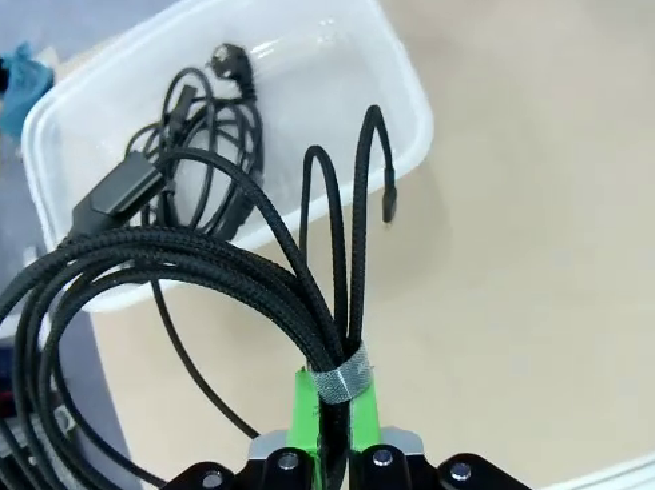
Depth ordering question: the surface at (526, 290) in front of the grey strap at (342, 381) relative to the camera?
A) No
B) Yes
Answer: A)
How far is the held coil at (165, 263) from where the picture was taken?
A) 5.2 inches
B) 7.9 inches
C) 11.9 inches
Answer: A)
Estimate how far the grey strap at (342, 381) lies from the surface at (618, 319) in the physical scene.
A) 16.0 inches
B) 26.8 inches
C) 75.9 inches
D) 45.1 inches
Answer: A)
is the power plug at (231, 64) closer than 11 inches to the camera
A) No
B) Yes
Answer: A)
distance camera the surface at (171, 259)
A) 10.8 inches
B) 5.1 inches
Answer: B)
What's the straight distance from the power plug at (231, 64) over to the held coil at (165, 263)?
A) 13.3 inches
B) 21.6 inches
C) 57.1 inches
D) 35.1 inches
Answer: A)
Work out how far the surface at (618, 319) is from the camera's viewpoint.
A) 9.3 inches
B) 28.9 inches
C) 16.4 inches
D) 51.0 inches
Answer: C)
